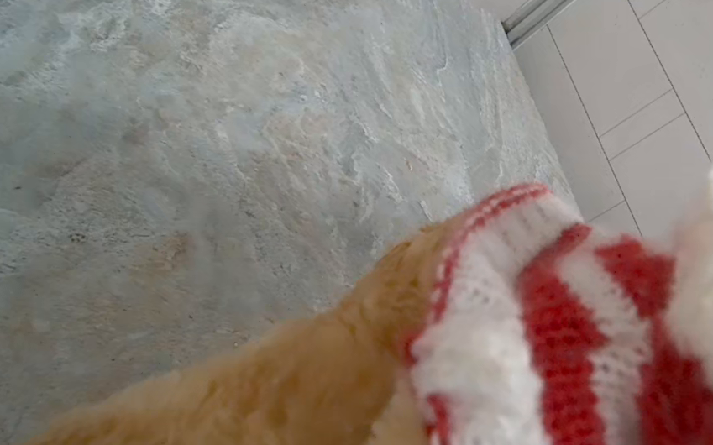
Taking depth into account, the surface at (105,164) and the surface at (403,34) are 359 millimetres apart.
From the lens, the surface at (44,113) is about 305 millimetres away.
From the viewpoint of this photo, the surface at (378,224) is 418 millimetres away.
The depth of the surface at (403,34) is 589 millimetres.
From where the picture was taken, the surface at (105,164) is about 312 millimetres away.
